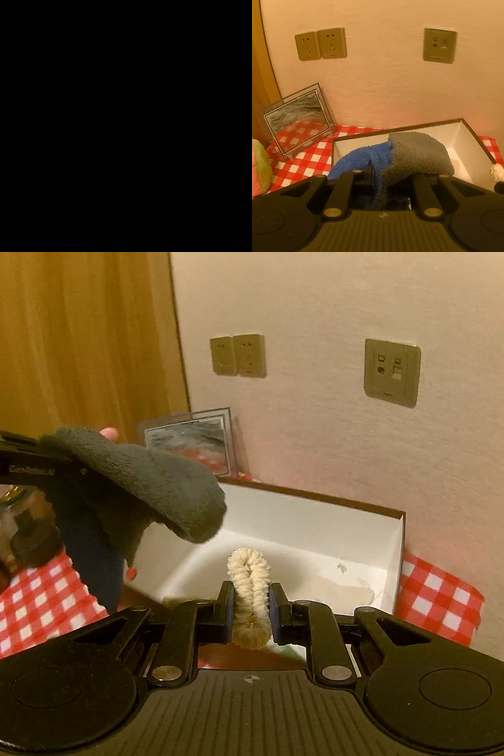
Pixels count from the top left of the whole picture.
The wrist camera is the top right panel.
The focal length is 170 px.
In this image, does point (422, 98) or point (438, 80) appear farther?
point (422, 98)

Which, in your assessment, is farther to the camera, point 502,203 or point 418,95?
point 418,95

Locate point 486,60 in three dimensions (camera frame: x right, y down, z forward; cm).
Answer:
(29.5, -17.8, 37.2)

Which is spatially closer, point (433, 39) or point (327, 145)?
point (433, 39)

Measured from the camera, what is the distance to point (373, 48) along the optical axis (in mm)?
428

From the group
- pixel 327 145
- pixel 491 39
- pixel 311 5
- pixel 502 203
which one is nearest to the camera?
pixel 502 203

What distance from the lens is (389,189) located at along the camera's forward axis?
9.9cm

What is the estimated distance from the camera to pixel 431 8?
0.329 meters

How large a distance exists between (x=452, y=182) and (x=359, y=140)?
0.331 meters

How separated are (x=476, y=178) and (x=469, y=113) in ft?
0.693

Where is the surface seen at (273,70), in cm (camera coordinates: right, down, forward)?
(-39.0, -20.0, 52.4)

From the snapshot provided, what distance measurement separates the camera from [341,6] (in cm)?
36.4

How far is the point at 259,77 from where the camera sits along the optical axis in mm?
463

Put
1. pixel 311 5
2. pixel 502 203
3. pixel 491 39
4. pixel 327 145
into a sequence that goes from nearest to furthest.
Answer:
pixel 502 203 → pixel 491 39 → pixel 311 5 → pixel 327 145

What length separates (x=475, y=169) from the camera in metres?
0.378

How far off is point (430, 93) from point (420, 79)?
55 mm

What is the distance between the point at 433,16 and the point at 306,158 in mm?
532

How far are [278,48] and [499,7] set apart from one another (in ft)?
2.214

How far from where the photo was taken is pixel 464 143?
1.379 ft

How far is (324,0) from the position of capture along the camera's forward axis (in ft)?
1.169

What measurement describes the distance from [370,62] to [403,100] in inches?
5.80

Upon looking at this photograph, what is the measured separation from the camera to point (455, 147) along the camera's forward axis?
475 mm

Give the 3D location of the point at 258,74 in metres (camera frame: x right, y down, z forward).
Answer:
(-0.403, -0.170, 0.453)
